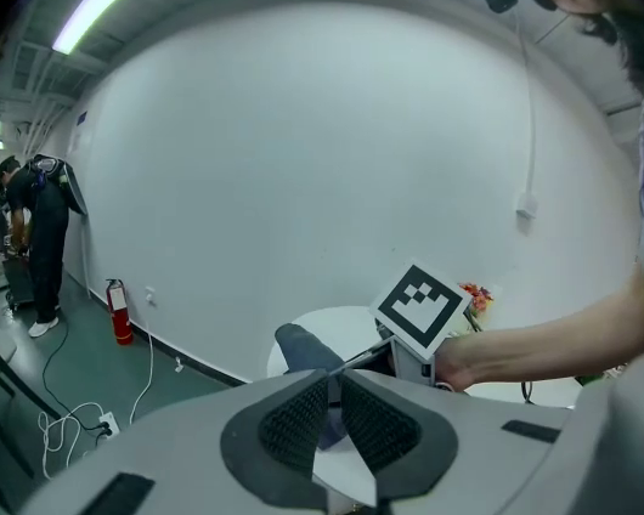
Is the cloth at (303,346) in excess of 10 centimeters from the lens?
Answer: Yep.
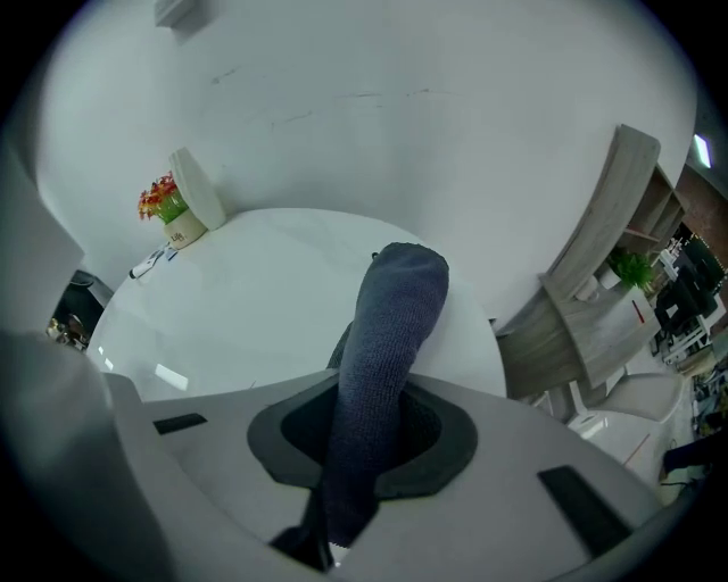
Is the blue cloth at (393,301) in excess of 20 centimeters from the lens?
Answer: Nope.
